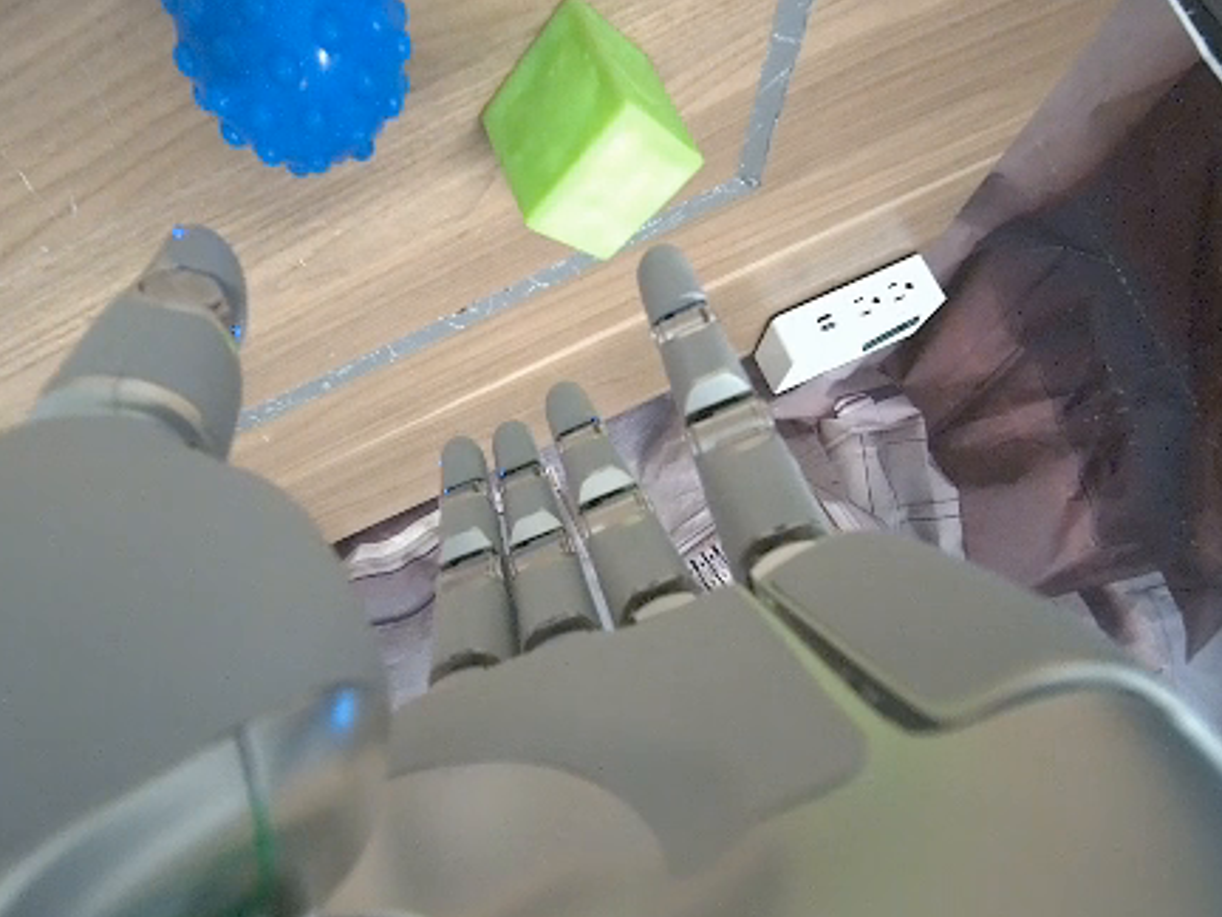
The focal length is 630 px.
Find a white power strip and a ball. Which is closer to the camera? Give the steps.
White power strip: at (850, 315), depth ≈ 53.8 cm
Ball: at (287, 72), depth ≈ 15.4 cm
Comparison: 15.4 < 53.8
Closer to the camera: ball
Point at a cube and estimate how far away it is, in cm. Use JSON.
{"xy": [595, 131], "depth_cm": 21.5}
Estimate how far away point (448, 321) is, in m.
0.370
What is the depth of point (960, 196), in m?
0.478
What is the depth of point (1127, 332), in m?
0.553
